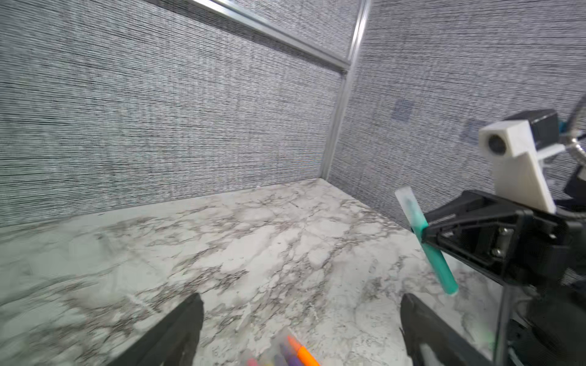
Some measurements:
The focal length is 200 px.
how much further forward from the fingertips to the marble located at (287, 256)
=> 293 mm.
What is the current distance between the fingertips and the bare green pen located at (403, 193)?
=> 150 mm.
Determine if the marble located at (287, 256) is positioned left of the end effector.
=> Yes.
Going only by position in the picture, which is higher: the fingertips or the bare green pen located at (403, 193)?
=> The bare green pen located at (403, 193).
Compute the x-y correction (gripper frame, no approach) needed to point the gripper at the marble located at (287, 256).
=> 27 mm to the left, 262 mm down.
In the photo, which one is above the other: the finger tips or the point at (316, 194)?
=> The point at (316, 194).
